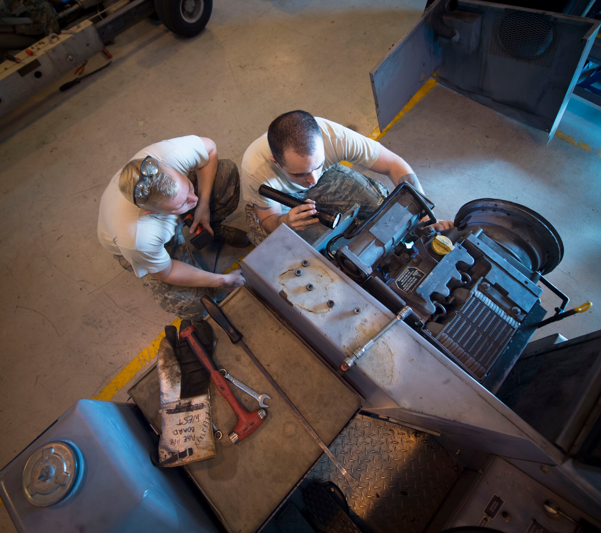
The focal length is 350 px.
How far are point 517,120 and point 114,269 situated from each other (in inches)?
127

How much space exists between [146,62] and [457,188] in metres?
3.16

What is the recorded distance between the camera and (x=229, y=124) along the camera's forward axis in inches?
117

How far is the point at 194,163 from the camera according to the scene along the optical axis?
79.2 inches

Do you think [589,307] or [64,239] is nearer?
[589,307]

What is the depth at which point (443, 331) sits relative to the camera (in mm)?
1101

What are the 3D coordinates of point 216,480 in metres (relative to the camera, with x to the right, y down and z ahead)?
(-0.26, 0.67, 1.09)

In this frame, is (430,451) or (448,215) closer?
(430,451)

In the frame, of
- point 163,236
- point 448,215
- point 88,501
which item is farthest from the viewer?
point 448,215

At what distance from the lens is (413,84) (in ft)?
8.75

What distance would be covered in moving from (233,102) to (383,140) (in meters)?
1.38

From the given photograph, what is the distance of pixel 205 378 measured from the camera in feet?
3.92

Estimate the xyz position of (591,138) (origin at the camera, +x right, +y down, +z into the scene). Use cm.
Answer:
(214, -94, 254)

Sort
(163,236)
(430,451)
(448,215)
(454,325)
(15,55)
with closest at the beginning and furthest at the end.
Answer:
1. (454,325)
2. (430,451)
3. (163,236)
4. (448,215)
5. (15,55)

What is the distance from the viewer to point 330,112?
2891 millimetres

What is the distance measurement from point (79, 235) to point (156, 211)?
4.81 ft

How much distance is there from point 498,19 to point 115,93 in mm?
3190

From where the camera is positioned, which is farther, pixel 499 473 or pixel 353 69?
pixel 353 69

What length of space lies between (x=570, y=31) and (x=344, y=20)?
2.03 meters

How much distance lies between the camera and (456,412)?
2.99 ft

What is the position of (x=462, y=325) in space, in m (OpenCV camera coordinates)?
(0.52, 0.19, 1.12)

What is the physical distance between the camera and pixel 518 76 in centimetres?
237

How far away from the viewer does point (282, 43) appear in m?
3.32
